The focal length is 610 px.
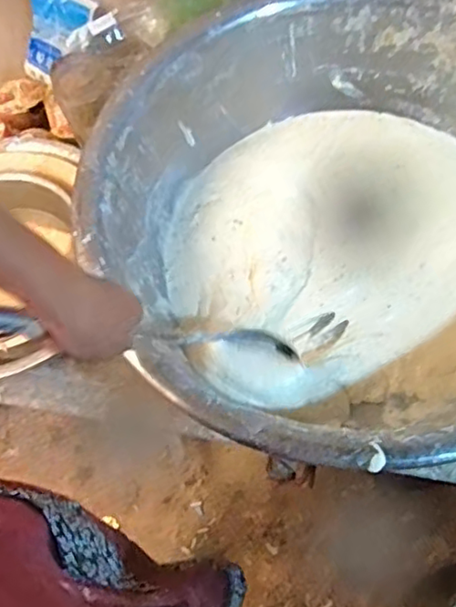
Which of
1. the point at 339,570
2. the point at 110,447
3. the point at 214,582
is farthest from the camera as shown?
the point at 110,447

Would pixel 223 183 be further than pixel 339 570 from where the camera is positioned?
No

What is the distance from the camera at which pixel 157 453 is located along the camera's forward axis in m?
1.36

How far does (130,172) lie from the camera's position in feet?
2.42

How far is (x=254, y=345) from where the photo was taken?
649mm

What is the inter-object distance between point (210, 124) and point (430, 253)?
33.5cm

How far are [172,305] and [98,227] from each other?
0.15 metres

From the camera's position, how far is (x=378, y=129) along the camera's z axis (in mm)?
859

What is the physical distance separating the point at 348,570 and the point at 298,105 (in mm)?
888

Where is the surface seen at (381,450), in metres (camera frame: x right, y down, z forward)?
(0.132, 0.126, 0.507)

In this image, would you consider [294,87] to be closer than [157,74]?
No

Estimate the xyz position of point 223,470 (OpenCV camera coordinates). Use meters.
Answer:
(-0.006, 0.367, 1.324)

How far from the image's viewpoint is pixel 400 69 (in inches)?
32.68

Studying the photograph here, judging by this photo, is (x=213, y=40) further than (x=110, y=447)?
No

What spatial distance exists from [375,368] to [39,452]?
0.95 m

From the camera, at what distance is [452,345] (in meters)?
0.71

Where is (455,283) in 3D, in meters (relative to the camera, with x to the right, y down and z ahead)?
(0.282, -0.023, 0.739)

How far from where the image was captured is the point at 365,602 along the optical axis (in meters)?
1.16

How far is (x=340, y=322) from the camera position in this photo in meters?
0.75

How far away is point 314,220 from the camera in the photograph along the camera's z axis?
801 mm

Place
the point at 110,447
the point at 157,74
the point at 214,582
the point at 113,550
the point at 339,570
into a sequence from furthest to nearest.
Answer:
the point at 110,447 → the point at 339,570 → the point at 157,74 → the point at 214,582 → the point at 113,550

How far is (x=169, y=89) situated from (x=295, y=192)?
20.3 cm

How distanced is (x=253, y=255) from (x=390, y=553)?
0.74 metres
